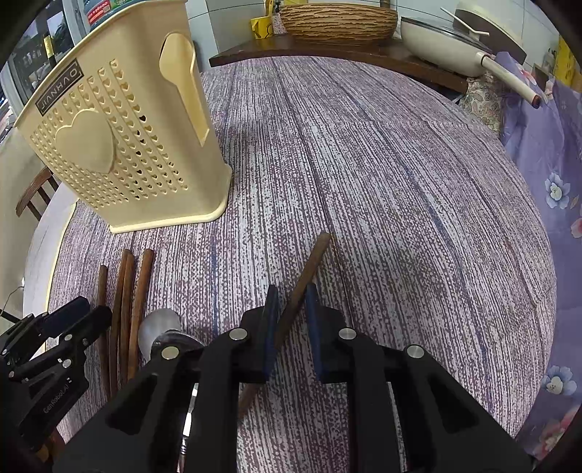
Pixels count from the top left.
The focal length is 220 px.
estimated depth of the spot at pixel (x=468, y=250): 13 cm
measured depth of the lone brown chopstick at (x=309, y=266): 14 cm
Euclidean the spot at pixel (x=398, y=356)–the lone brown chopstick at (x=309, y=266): 8 cm
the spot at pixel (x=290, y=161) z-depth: 19 cm
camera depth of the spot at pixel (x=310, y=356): 11 cm
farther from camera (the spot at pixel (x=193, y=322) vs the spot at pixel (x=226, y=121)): the spot at pixel (x=226, y=121)
